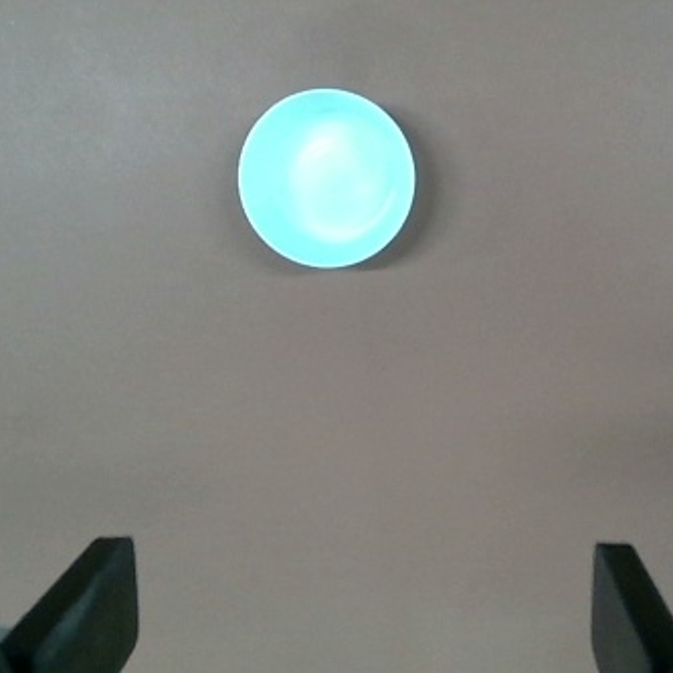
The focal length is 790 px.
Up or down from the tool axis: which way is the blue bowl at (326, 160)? Up.
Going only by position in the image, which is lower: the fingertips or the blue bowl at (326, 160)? The fingertips.
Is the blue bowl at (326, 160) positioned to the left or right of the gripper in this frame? Left.
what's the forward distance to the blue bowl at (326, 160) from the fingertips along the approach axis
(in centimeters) Roughly 41.5 centimeters.
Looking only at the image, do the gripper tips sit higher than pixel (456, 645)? Yes.
